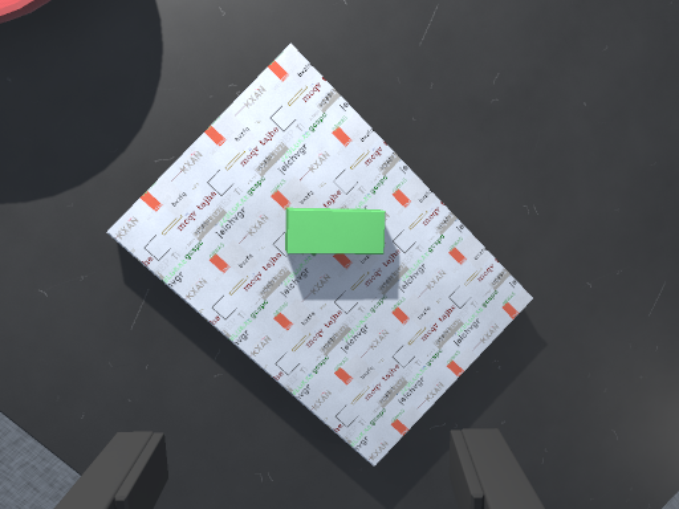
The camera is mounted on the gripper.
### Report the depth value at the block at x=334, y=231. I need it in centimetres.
around 35.0 cm

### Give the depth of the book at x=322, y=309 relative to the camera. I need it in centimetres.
around 37.6 cm

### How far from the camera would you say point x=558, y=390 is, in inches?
around 17.3 in

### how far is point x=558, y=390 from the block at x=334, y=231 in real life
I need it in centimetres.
around 22.2 cm

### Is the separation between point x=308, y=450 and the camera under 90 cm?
yes

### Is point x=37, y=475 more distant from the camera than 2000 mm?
no

